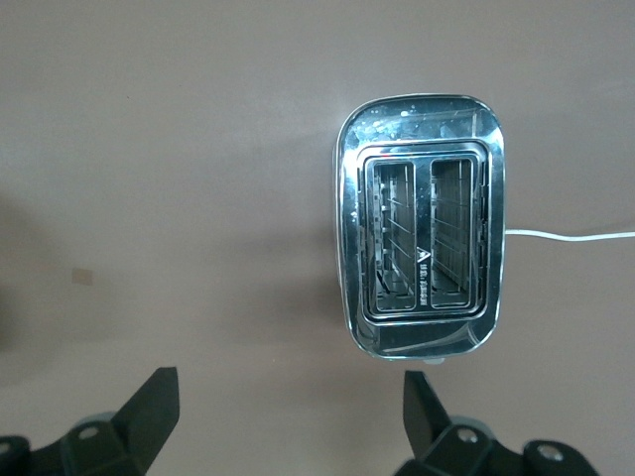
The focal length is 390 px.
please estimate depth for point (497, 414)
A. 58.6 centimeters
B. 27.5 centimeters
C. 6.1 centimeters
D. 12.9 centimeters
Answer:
A
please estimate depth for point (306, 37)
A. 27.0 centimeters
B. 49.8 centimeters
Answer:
B
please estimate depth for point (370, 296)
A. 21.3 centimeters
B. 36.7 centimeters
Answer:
B
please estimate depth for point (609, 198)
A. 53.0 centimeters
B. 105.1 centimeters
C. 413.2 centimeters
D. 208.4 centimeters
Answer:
A
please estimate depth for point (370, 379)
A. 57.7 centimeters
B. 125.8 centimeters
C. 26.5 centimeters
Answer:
A
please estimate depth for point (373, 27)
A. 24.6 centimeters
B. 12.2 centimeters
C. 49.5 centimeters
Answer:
C
